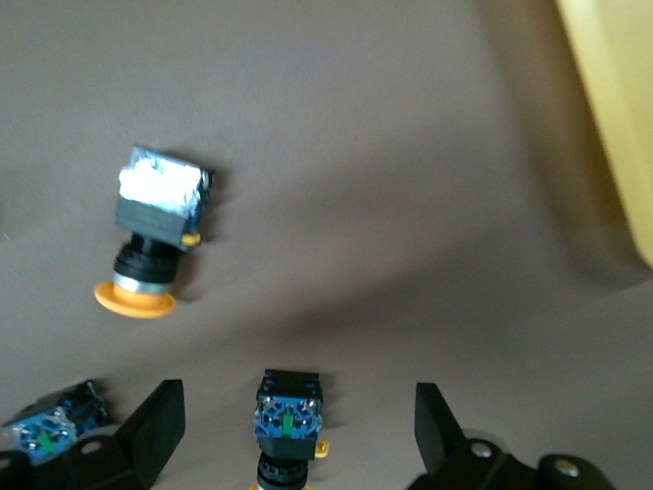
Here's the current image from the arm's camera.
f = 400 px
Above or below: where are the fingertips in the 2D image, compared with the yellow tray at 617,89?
below

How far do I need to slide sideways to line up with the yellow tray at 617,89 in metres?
right: 0.143

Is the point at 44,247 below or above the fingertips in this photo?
above

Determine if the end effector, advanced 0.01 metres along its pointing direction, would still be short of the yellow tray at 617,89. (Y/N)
Y

